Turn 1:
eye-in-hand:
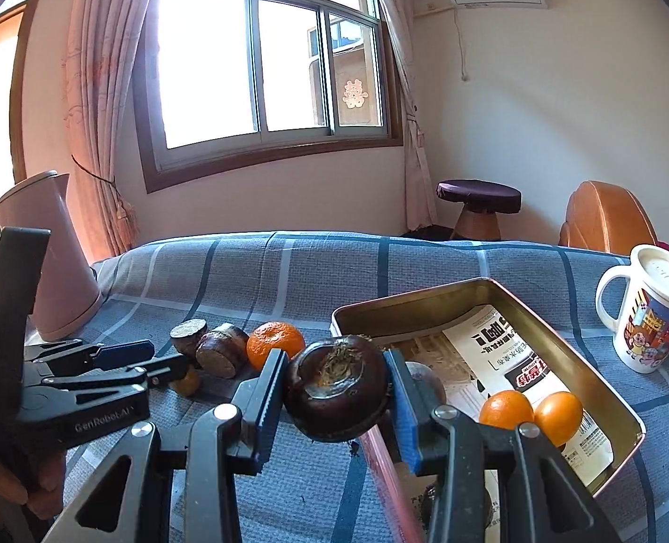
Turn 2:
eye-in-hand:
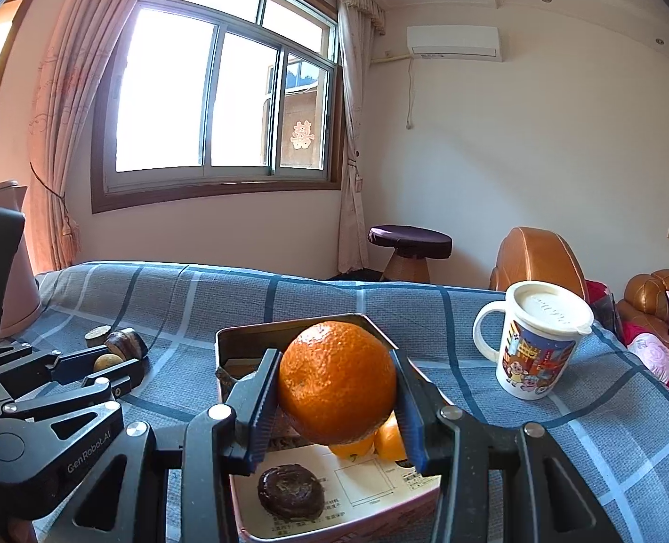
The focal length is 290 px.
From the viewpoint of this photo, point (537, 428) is 0.059m away.
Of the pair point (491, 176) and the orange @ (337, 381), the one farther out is point (491, 176).
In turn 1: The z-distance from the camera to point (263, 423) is 0.075m.
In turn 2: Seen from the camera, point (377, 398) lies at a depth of 0.086m.
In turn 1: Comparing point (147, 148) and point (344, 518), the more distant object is point (147, 148).
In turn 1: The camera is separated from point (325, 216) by 1.693m.
